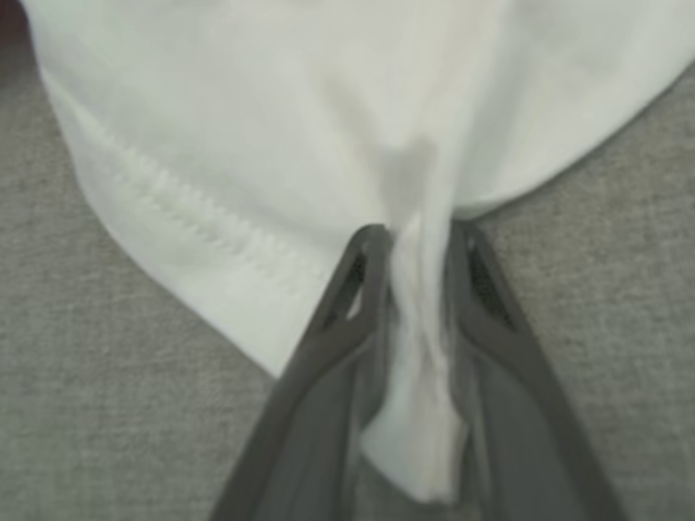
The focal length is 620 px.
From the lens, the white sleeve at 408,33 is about 10 cm away.
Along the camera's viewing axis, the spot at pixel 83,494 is 11 cm out.
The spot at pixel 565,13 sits 9 cm from the camera.
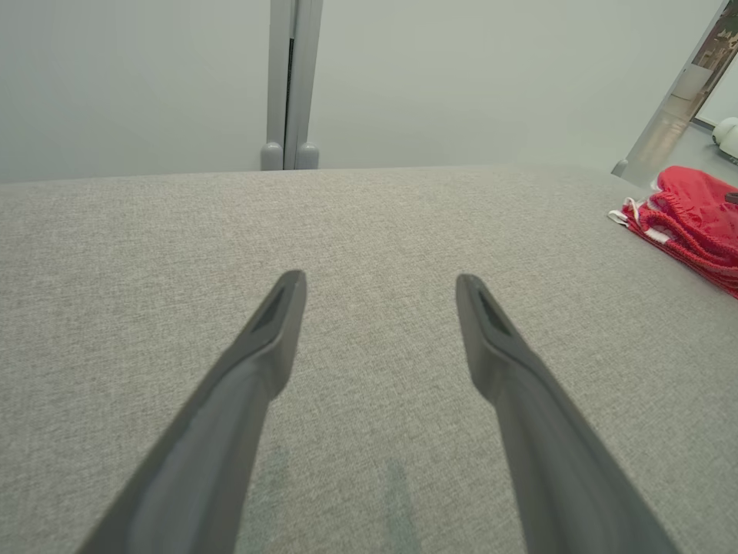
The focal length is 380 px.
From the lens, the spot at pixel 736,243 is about 33 cm away.
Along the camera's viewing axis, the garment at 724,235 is 34 cm out.
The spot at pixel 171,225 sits 24 cm from the camera.
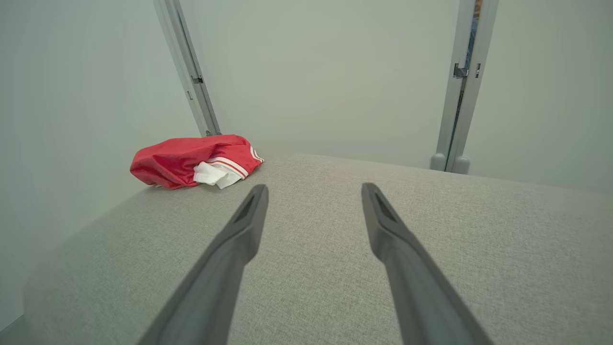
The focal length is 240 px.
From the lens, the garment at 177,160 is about 47 cm away.
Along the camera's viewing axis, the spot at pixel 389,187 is 40 cm out.
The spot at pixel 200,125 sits 107 cm from the camera.
